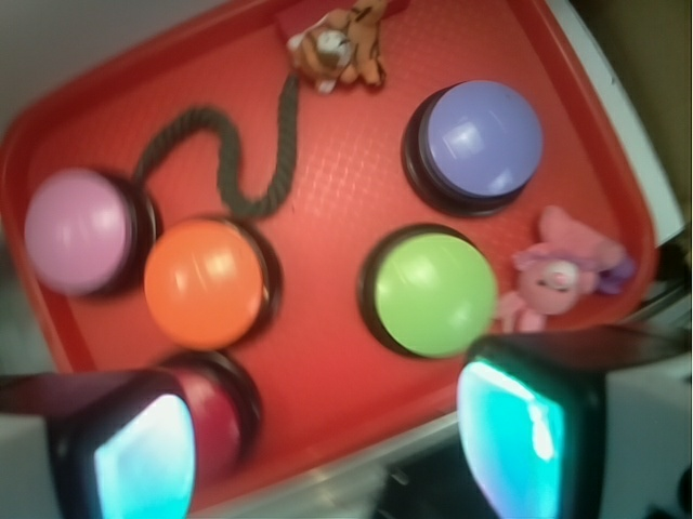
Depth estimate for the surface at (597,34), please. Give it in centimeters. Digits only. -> 25.2
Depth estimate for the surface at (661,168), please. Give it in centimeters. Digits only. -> 24.6
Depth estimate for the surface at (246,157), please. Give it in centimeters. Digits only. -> 24.1
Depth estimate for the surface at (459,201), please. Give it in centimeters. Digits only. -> 22.0
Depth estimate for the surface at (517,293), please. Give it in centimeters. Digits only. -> 23.1
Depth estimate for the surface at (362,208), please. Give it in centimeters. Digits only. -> 24.0
